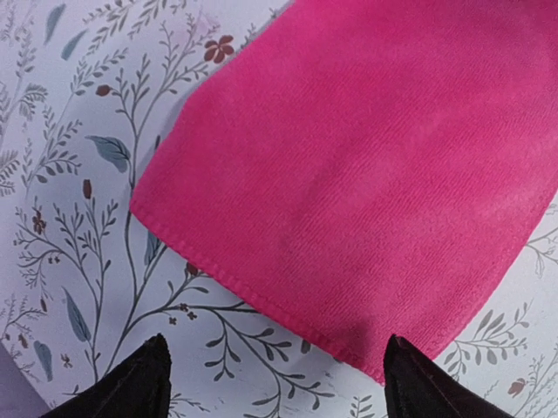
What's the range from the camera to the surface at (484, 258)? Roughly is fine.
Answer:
~10 cm
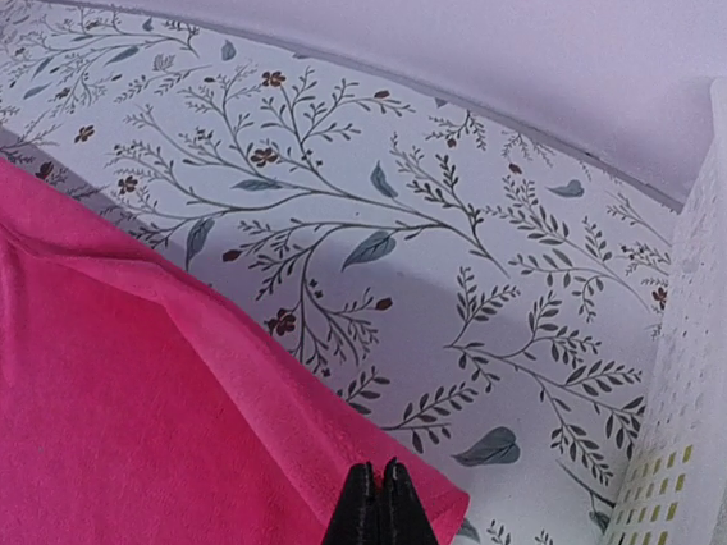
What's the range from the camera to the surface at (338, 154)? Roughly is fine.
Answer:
~26 cm
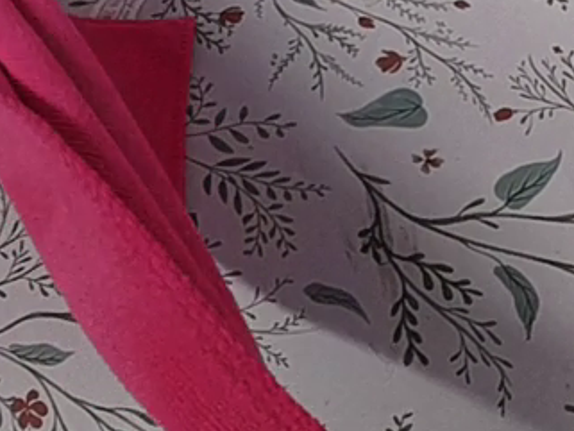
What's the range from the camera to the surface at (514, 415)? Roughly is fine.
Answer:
~18 cm
